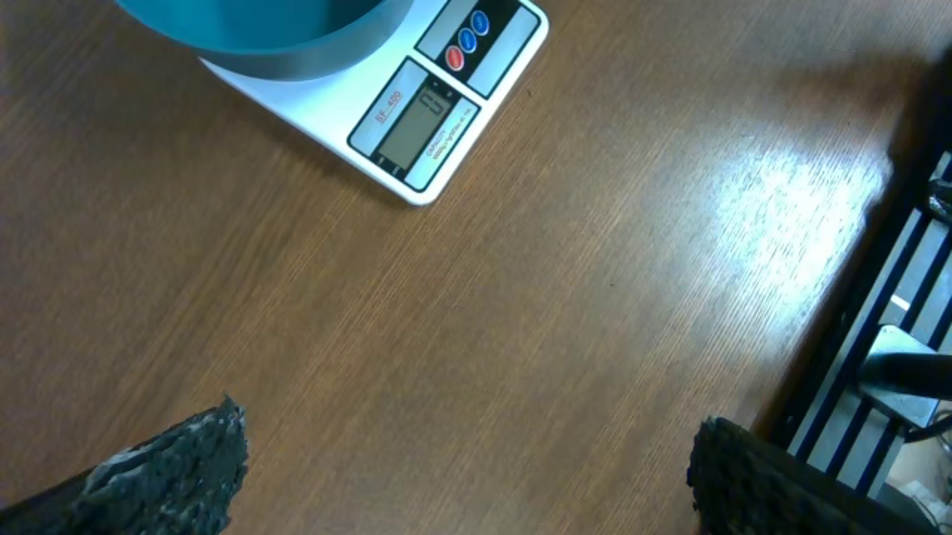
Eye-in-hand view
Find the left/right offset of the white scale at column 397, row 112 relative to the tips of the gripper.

1.9 in left

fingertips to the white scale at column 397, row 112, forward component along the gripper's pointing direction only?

9.3 in

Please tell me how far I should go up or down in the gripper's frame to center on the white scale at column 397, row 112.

1.1 in up

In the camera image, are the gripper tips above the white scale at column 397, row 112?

no

